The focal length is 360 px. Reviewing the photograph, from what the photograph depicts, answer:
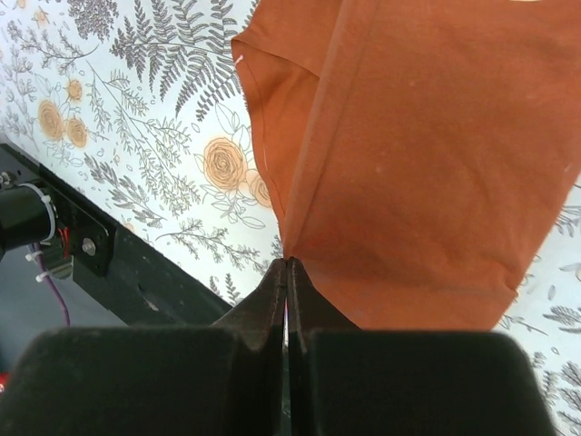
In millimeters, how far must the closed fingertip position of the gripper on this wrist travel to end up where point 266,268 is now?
132

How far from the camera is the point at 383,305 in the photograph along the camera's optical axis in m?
0.187

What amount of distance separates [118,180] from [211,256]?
0.120 meters

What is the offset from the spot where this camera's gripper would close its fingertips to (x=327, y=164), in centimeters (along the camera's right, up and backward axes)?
(1.9, 4.7, -2.2)

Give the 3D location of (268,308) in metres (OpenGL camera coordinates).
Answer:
(-0.006, -0.022, -0.091)

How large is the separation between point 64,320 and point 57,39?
344 mm

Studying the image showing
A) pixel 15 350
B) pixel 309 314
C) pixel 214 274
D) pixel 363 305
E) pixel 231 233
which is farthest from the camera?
pixel 15 350

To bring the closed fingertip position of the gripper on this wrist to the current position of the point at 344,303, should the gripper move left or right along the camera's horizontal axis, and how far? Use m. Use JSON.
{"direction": "right", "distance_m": 0.030}

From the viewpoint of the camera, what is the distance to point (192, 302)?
1.097 feet

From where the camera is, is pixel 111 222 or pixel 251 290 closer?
pixel 251 290

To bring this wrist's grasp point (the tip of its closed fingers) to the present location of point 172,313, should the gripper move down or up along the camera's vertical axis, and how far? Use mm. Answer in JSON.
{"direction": "down", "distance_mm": 72}

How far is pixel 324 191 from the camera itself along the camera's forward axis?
173 millimetres

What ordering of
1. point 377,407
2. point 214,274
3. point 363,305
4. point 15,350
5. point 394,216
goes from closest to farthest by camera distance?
1. point 377,407
2. point 394,216
3. point 363,305
4. point 214,274
5. point 15,350

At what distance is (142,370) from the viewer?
3.2 cm

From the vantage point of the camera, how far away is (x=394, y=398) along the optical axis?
30 mm

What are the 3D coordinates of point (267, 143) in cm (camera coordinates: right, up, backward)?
(-1.6, 5.3, -24.0)

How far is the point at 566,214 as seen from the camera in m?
0.177

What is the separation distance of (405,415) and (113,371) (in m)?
0.026

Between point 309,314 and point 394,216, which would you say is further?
point 394,216

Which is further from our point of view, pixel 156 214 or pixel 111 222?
pixel 111 222

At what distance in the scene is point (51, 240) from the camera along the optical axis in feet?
1.299

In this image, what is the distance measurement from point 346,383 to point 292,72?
218mm

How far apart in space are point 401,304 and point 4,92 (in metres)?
0.451

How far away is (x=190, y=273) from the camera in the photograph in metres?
0.322

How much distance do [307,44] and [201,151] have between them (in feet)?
0.369

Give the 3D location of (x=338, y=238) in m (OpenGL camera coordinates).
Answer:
(0.024, -0.008, -0.178)

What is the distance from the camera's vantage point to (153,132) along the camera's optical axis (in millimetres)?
292
